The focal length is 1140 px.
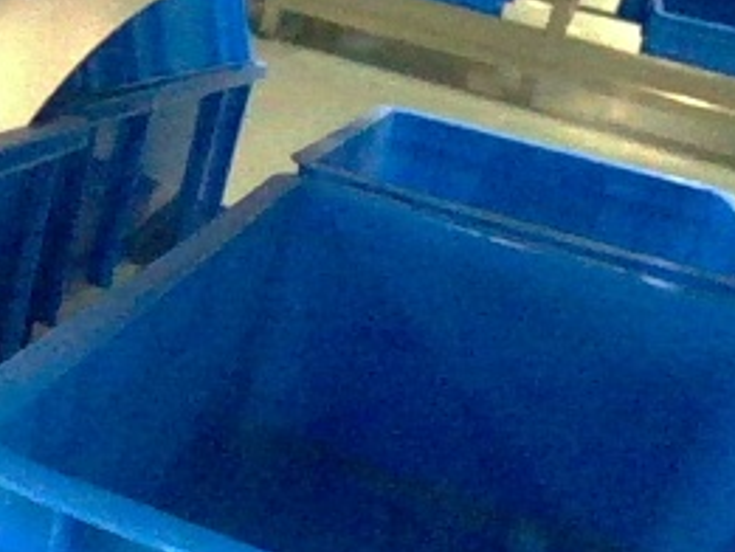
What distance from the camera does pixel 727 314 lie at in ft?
2.13

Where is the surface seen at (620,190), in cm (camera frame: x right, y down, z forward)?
(21.9, -7.6, 105.0)

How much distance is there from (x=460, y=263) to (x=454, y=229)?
0.02 metres

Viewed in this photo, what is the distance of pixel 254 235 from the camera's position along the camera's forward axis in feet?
1.86

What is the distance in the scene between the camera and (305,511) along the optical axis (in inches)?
24.83

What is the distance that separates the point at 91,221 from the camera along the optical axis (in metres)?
0.79

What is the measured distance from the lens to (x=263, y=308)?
2.145ft

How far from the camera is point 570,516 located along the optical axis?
0.68 meters

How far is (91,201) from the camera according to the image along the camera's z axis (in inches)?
30.43

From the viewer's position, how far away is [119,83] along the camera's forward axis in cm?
76.9

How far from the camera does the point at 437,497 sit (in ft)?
2.23

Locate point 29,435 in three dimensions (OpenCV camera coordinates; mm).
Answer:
(-93, 44, 301)

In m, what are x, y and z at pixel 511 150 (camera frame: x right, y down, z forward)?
(0.125, -0.114, 1.065)
